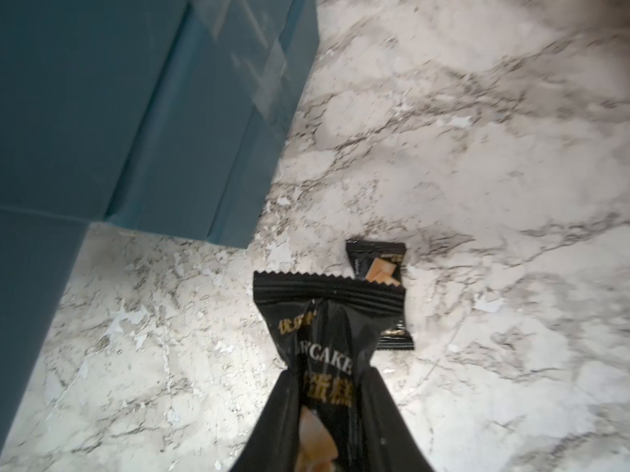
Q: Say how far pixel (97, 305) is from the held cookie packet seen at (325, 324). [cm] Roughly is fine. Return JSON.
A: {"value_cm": 28}
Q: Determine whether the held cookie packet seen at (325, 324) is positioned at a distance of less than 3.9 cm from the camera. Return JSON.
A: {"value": false}
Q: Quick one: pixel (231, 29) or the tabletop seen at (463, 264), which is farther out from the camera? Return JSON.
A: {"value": "tabletop seen at (463, 264)"}
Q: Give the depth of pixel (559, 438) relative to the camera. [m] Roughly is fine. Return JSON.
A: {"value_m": 0.21}
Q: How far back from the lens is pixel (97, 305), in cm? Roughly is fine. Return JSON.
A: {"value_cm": 27}
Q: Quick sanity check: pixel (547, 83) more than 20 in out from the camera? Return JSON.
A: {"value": false}
